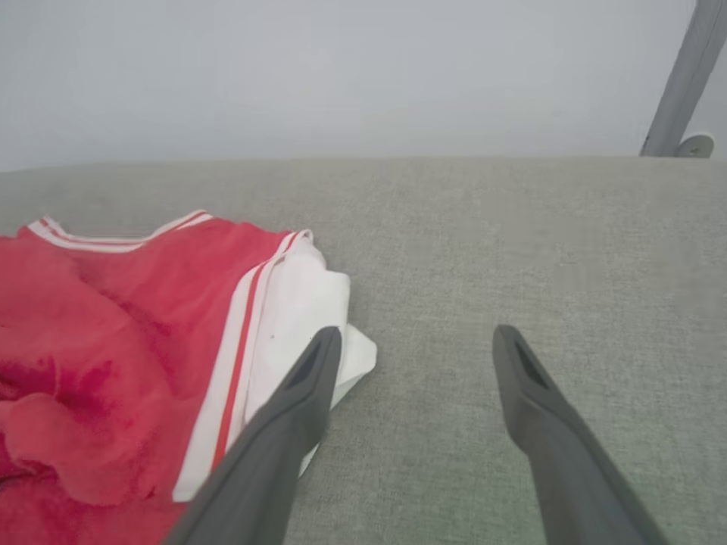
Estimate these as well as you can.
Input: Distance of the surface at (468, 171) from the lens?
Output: Depth: 284 millimeters.
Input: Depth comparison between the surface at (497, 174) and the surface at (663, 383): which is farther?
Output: The surface at (497, 174) is further away.
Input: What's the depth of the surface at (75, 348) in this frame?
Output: It's 188 millimeters away.
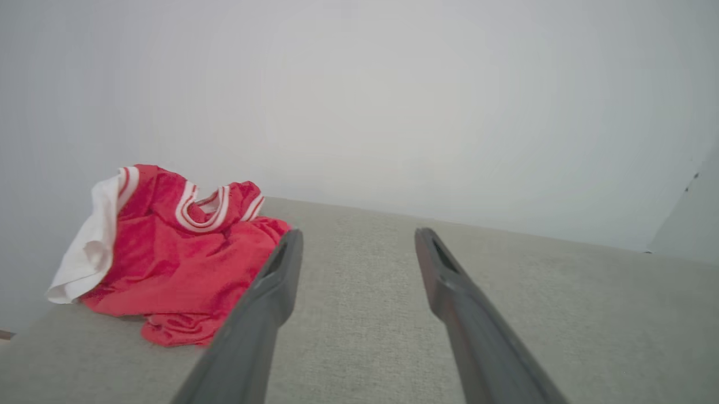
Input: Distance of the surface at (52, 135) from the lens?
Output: Depth: 567 millimeters.
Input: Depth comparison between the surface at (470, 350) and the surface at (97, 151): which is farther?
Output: The surface at (97, 151) is further away.
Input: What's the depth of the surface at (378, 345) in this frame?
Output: It's 252 millimeters away.
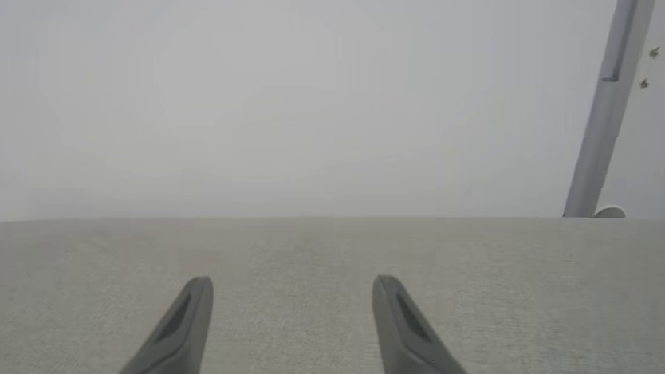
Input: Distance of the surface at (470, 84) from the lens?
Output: Depth: 537 millimeters.
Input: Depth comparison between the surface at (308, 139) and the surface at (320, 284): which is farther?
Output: The surface at (308, 139) is further away.
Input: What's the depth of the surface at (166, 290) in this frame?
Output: It's 331 millimeters away.
